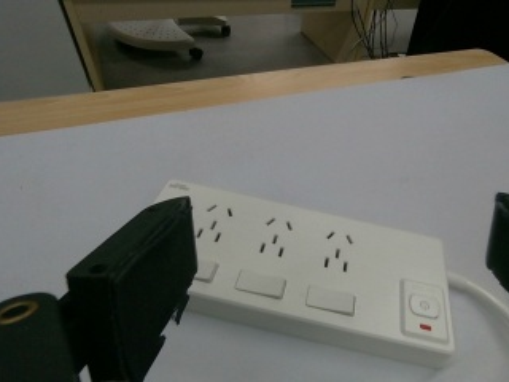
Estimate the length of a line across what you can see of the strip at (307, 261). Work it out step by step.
Real size ≈ 8.7 cm
Opposite edges: (292, 333), (319, 212)
Size in pixels = sqrt((319 - 292)^2 + (333 - 212)^2) = 124 px
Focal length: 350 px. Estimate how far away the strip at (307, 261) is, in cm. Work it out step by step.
Depth = focal length * real size / size in pixels = 350 * 8.7 / 124 = 24.6 cm
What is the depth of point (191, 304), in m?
0.213
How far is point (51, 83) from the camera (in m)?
1.190
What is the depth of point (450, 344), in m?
0.202
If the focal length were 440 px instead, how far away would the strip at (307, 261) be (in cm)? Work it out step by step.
Depth = focal length * real size / size in pixels = 440 * 8.7 / 124 = 30.9 cm
